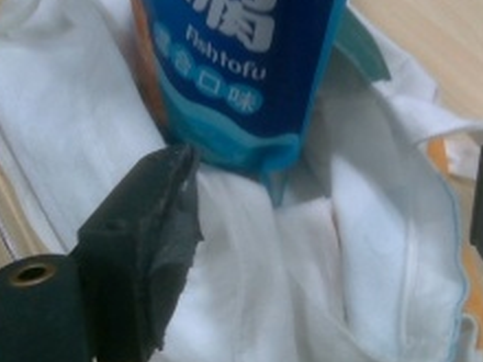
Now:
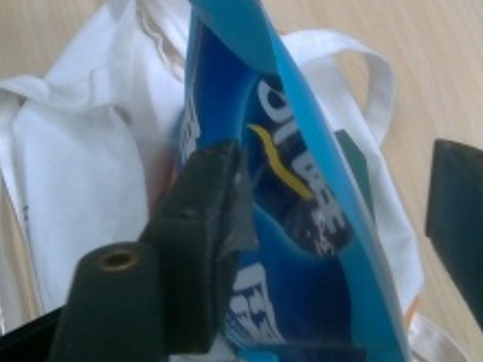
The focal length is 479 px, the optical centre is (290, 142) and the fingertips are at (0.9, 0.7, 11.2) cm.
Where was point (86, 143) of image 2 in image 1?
[46, 50]
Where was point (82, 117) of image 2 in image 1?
[36, 34]
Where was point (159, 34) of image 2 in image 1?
out of view
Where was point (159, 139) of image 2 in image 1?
[120, 29]
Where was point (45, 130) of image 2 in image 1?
[0, 52]
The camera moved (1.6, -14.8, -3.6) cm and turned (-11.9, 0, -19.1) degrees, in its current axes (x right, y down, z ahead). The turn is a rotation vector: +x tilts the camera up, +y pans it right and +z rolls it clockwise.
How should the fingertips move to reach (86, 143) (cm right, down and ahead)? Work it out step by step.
In image 1: (46, 50)
Lens distortion: small
With the camera's turn undone = (46, 50) rotated by (11.9, 0, 19.1) degrees = (90, -141)
Disparity in y = -141 − 143 = -284 px
Pixels from centre = -141 − 142 = -283 px
Depth = (focal length × move down − pixels from centre × move ahead) / disparity = (479 × (-14.8) − (-283) × (-3.6)) / (-284) = (-7089.2 − 1018.8) / (-284) = -8108 / (-284) = 28.5 cm
Right of the camera = (x − centre x) × depth / focal length = (86 − 290) × 28.5 / 479 = -12.1 cm
Down from the camera = (y − centre y) × depth / focal length = (143 − 142) × 28.5 / 479 = 0.1 cm
From the fingertips = (right, down, depth) − fingertips = (-12.1, 0.1, 28.5) − (0.9, 0.7, 11.2) = (-13.0, -0.6, 17.3) cm
Between the fingers? no
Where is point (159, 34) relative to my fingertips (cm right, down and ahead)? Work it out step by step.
In image 1: out of view, so can't triangulate
Depth ≈ 31.7 cm
Right of the camera = (x − centre x) × depth / focal length = (159 − 290) × 31.7 / 479 = -8.7 cm
Down from the camera = (y − centre y) × depth / focal length = (34 − 142) × 31.7 / 479 = -7.1 cm
From the fingertips = (right, down, depth) − fingertips = (-8.7, -7.1, 31.7) − (0.9, 0.7, 11.2) = (-9.6, -7.8, 20.5) cm
Between the fingers? no
